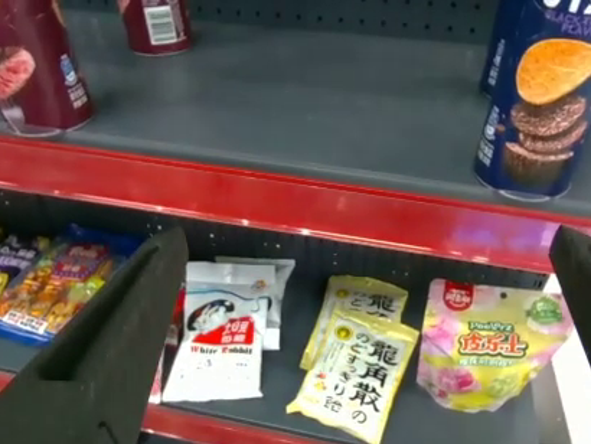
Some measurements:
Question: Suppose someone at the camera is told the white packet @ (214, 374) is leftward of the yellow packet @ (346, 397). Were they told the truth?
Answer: yes

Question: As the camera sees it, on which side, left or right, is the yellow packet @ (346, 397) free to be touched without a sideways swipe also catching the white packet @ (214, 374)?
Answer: right

